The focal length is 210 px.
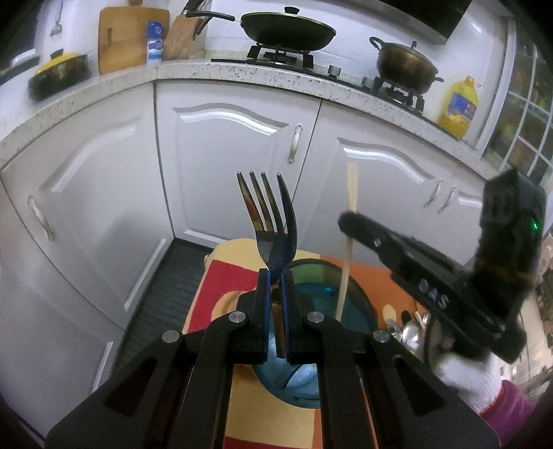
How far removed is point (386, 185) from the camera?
537 mm

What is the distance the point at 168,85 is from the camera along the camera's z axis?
0.428 m

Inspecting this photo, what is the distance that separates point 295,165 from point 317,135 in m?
0.105

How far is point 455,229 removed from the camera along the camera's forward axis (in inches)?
22.81

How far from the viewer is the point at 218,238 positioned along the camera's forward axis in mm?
835

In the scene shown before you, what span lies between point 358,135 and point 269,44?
16.88 inches

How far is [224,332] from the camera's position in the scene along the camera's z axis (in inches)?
2.89

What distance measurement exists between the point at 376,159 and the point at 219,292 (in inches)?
19.10

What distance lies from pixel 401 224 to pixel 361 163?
277mm

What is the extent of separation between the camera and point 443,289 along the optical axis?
0.238ft

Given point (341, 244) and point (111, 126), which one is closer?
point (111, 126)

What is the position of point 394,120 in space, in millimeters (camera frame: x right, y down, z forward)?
(280, -244, 391)

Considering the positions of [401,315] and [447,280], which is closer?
[447,280]

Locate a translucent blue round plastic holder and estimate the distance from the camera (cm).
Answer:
(359, 311), 17.7 cm

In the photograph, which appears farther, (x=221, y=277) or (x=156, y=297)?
(x=156, y=297)

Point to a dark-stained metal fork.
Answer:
(268,214)

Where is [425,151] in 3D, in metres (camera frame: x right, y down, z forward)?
(0.408, -0.200, 0.435)

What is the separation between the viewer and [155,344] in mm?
63

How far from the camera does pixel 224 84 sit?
0.423m
